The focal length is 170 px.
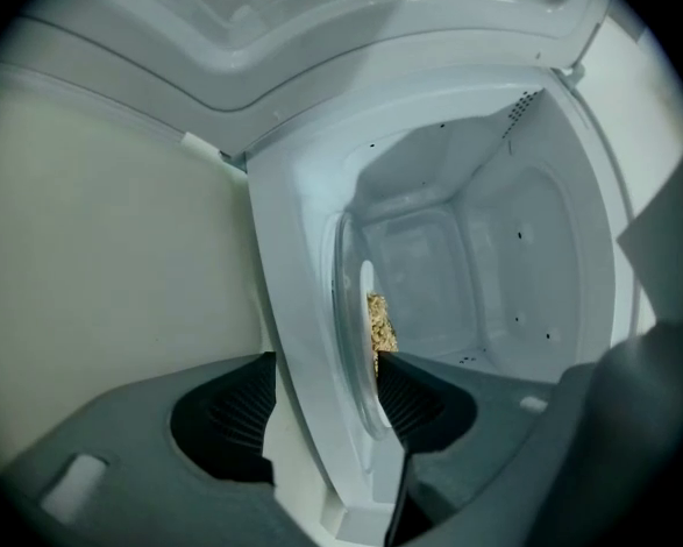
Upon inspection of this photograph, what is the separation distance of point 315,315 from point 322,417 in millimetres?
65

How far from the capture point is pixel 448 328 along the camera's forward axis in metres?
0.29

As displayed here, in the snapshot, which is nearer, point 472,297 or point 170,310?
point 170,310

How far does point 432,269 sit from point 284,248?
0.29 meters

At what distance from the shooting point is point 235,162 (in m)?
0.09

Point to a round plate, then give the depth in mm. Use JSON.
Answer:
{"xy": [355, 374], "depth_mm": 94}

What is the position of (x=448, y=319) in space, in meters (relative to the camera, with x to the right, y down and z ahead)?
(0.199, 0.086, 0.295)

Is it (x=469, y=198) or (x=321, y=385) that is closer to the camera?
(x=321, y=385)

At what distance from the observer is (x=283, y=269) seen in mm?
92

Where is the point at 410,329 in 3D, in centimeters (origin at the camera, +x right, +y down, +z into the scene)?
(13.2, 10.9, 31.9)

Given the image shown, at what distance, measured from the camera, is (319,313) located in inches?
3.58

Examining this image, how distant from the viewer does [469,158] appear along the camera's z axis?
14.8 cm

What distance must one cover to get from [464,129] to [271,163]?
6.05 inches

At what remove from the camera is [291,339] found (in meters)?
0.09

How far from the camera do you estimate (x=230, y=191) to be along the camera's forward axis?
0.10 m

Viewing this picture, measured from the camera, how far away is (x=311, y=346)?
0.09m

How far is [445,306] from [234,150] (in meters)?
0.36

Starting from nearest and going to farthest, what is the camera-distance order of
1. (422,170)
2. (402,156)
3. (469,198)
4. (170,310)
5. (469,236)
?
(170,310)
(402,156)
(422,170)
(469,198)
(469,236)

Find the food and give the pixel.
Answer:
(379, 319)
